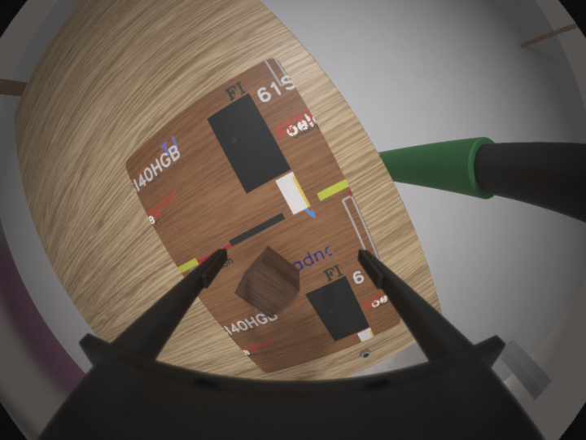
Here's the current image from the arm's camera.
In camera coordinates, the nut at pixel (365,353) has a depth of 29 cm.
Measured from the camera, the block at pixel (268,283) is 21 cm away.
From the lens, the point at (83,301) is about 31 cm away.
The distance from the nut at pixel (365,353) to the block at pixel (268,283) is 22 cm.
